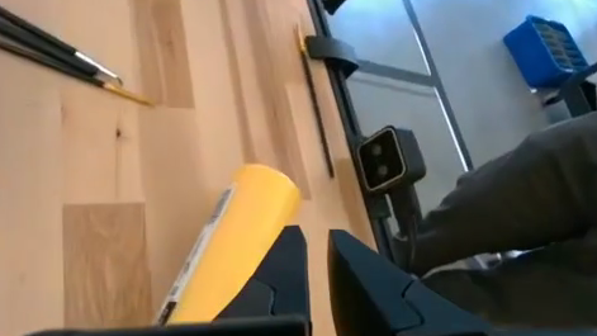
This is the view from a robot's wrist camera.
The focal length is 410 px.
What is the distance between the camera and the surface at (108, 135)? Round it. 11 inches.
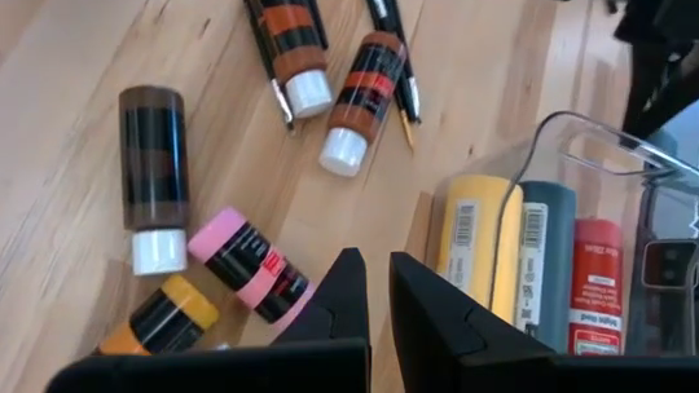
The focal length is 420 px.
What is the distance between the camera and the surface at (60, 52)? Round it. 9 inches.
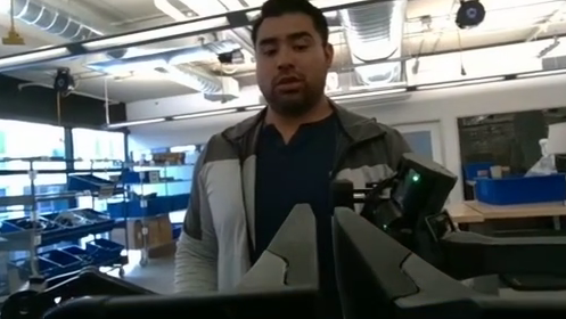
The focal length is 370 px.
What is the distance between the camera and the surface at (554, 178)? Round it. 104 inches.
